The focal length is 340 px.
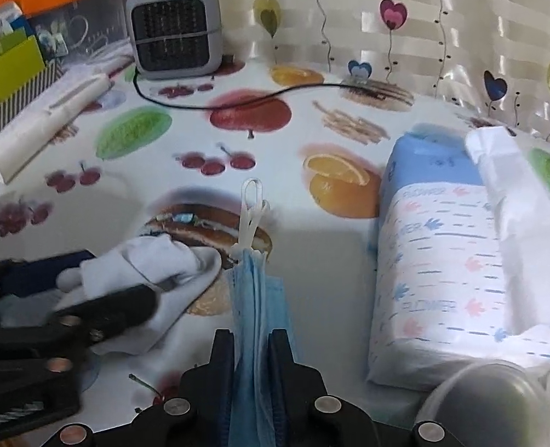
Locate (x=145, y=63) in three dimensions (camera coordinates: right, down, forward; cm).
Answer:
(-16.4, -21.4, 38.5)

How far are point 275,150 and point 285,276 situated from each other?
0.128 metres

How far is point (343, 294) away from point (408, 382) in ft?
0.222

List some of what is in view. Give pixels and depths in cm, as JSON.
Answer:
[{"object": "grey fan heater", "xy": [175, 28], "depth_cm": 35.1}, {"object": "socks", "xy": [161, 283], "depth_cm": 15.8}, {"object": "folded blue face mask", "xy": [257, 327], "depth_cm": 11.4}, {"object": "flower-printed tissue pack", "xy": [441, 272], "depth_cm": 12.6}]

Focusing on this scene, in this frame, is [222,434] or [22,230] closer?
[222,434]

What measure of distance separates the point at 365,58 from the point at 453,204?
1.335 ft

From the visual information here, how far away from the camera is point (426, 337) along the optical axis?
11.3 cm

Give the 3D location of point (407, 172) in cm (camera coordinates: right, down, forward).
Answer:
(7.4, -2.9, 17.7)

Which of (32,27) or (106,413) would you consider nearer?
(106,413)

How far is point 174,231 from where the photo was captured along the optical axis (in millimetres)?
226

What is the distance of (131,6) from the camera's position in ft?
1.058

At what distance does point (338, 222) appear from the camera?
232mm

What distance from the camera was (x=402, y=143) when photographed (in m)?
0.198

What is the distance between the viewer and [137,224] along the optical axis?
0.231m

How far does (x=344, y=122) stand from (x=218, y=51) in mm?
193

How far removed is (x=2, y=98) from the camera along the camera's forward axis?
377 mm

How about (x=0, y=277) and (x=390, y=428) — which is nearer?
(x=390, y=428)

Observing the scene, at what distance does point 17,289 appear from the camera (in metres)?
0.137
